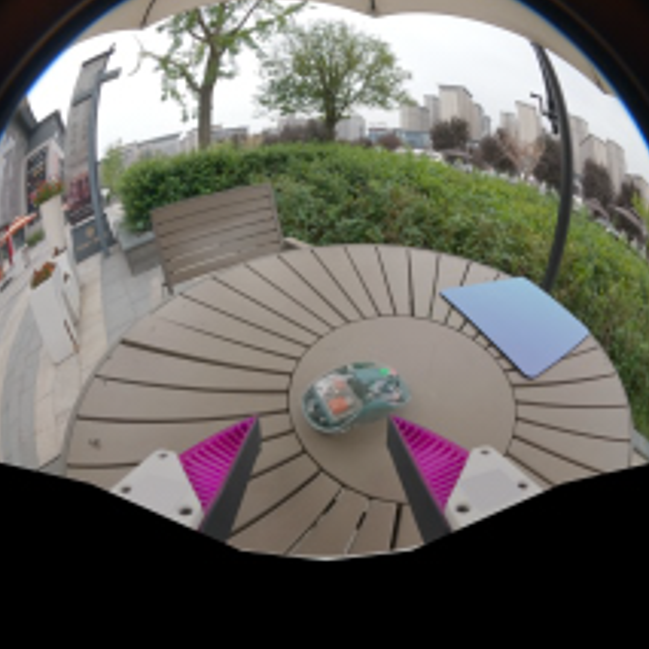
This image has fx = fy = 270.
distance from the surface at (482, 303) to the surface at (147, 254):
2.99 metres
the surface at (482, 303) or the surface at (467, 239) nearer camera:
The surface at (482, 303)
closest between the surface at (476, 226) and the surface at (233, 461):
The surface at (233, 461)
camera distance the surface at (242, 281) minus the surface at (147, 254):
-1.87 metres
